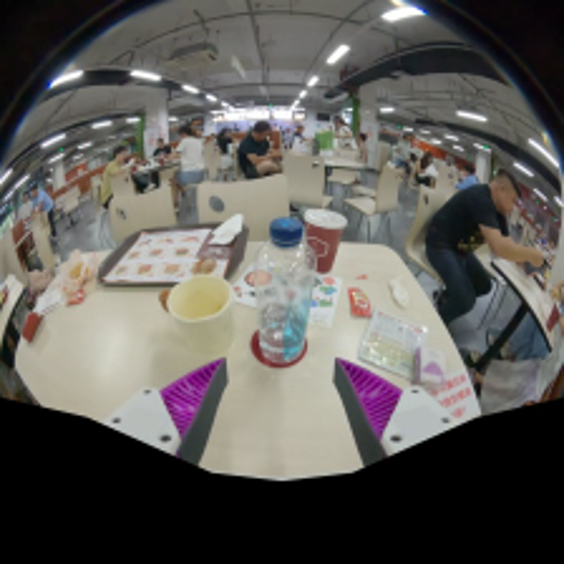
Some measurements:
Prompt: I want to know how far the tray at [157, 255] is from the camera.
a. 143 centimetres
b. 55 centimetres
c. 89 centimetres
Response: b. 55 centimetres

Prompt: Going by depth from the camera, is the surface at [308, 411] the nearer one relative to the red paper cup at [323, 240]?
a. No
b. Yes
Response: b. Yes

Prompt: How far away does the pale round table at [114, 378] sit from the point where this was shot?
a. 26 centimetres
b. 14 centimetres
Response: a. 26 centimetres

Prompt: is the camera less than 20 centimetres away from the yellow cup at [197, 305]
a. Yes
b. No
Response: b. No

Prompt: How far away does the surface at [275, 253] sit from the point where this was shot?
a. 45 centimetres
b. 22 centimetres
Response: b. 22 centimetres

Prompt: For this image, determine the depth of the blue cap at [288, 235].
a. 8 centimetres
b. 20 centimetres
c. 32 centimetres
d. 13 centimetres
Response: b. 20 centimetres

Prompt: Is the small red coaster at [255, 348] or the surface at [321, 449] the nearer one?
a. the surface at [321, 449]
b. the small red coaster at [255, 348]
Response: a. the surface at [321, 449]

